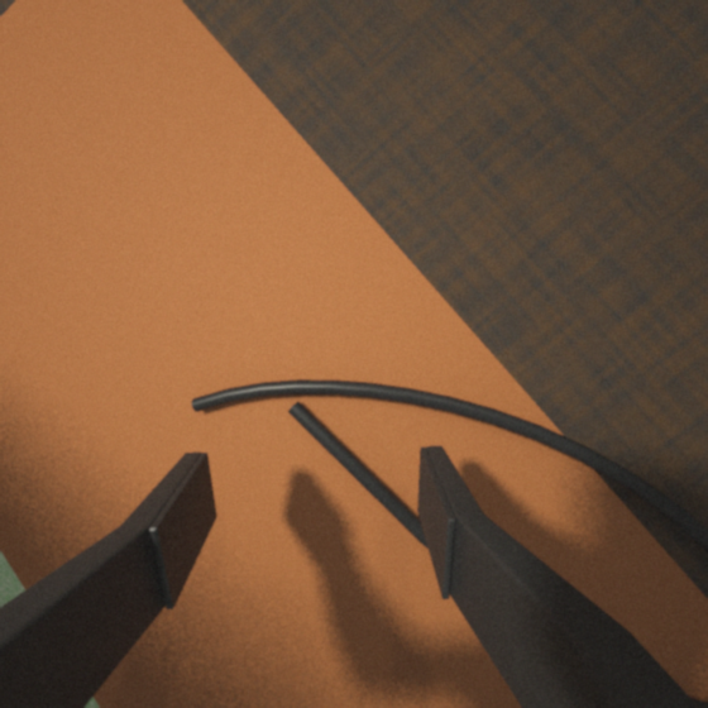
Please report the distance between the lens and the spot at 508,331. Roughly is fine. 14 cm
Please report the distance between the lens and the spot at 247,266. Roughly is fine. 15 cm
Please report the distance between the lens and the spot at 341,540. Roughly is fine. 14 cm
Please report the distance between the lens and the spot at 635,486. Roughly is fine. 12 cm
Please report the distance between the lens and the spot at 540,67. Roughly is fine. 14 cm
Please report the distance between the lens and the spot at 656,211. Roughly is fine. 13 cm
The spot at 608,422 and the spot at 635,486: distance? Roughly is fine. 2 cm
